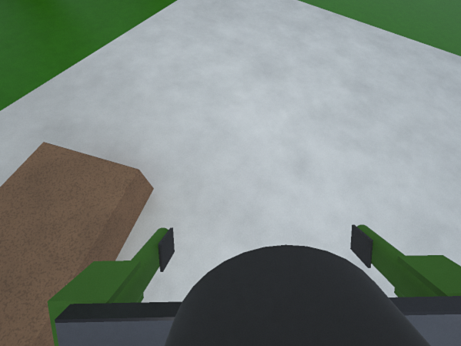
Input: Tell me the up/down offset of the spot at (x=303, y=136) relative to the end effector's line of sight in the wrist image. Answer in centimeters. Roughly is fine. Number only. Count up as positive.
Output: 5
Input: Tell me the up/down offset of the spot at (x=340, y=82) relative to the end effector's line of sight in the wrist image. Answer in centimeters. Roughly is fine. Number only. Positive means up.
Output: 13
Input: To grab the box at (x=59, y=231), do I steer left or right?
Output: left
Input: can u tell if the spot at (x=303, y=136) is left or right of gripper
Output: right
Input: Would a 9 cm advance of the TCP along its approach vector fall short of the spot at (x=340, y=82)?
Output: Yes
